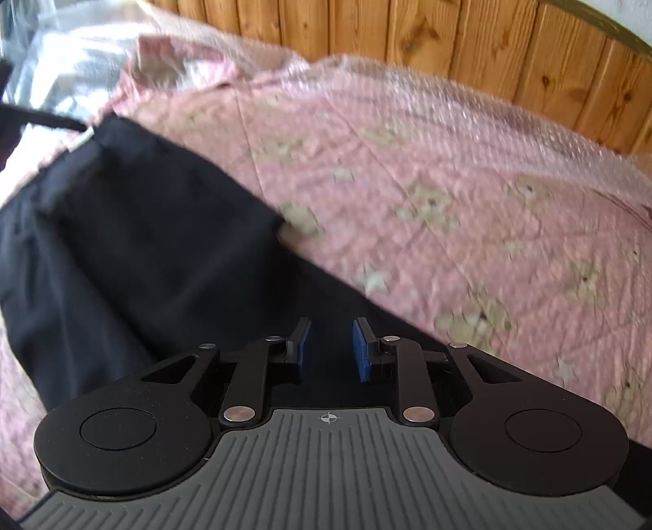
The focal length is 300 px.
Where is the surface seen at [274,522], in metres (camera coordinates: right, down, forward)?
(-0.009, 0.038, 0.034)

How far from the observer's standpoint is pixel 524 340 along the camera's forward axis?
0.558 feet

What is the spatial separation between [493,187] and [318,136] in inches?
6.87

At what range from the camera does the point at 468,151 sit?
0.864 ft

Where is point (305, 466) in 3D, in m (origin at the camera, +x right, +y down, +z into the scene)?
(-0.005, 0.034, 0.046)

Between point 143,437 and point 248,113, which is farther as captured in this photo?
point 248,113

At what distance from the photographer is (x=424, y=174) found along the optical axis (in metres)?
0.250

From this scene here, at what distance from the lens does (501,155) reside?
10.14 inches

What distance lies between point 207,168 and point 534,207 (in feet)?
1.006

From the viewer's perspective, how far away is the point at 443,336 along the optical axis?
0.178 meters

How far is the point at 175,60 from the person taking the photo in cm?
35.4

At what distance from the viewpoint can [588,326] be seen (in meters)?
0.172

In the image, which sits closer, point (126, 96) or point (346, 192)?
point (346, 192)

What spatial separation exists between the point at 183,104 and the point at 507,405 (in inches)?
18.42

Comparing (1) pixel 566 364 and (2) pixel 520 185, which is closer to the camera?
(1) pixel 566 364

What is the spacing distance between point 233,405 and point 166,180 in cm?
25.3

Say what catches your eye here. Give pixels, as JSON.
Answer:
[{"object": "black trousers", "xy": [154, 245]}]

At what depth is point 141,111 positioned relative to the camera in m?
0.351
